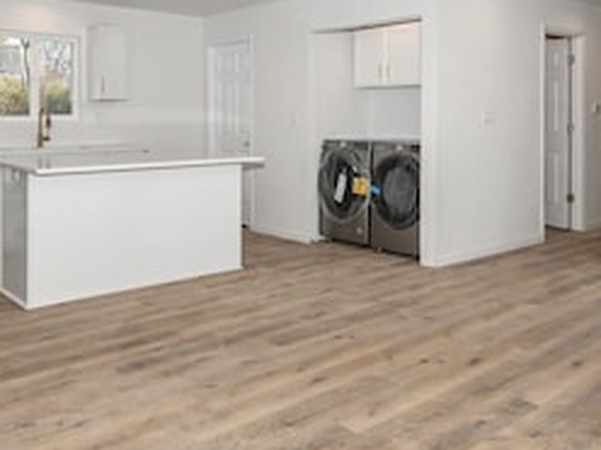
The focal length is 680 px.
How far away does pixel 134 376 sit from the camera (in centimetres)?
328

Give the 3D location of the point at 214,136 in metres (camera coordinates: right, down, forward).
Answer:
(-0.96, -1.05, 7.82)

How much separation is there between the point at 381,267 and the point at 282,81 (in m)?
2.30

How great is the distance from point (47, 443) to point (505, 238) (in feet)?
13.8

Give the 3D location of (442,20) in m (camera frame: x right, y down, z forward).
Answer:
(1.12, -1.61, 5.06)

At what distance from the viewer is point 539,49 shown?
5.91 meters

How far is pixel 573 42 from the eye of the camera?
6.70 meters

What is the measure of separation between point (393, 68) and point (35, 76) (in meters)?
3.51

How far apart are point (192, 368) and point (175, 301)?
1.21 metres

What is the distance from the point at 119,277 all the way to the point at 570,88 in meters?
4.87

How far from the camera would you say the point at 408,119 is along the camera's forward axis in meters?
6.56

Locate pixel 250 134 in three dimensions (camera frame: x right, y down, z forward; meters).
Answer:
(-0.50, -0.99, 7.15)

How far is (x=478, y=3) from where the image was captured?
531 centimetres

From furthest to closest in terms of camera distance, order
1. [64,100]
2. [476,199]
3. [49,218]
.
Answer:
[64,100] → [476,199] → [49,218]

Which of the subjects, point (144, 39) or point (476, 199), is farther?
point (144, 39)

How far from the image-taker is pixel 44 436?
271 cm

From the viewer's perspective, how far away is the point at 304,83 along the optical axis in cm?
634

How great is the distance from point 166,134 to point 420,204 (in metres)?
3.43

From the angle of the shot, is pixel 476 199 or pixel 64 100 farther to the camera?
pixel 64 100

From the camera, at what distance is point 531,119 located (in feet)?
19.4

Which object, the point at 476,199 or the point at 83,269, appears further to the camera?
the point at 476,199

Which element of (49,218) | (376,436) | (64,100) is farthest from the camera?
(64,100)

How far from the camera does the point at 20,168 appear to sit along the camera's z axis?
4.41m
